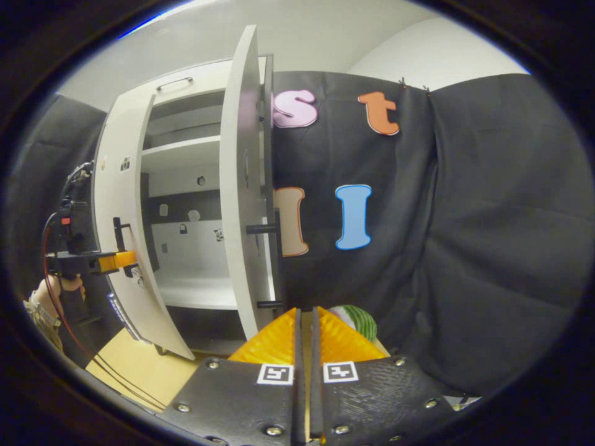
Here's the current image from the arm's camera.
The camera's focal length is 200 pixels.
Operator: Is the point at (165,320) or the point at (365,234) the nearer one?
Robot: Closer: the point at (165,320)
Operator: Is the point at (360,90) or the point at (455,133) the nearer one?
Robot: Closer: the point at (455,133)
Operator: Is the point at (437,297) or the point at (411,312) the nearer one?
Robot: Closer: the point at (437,297)
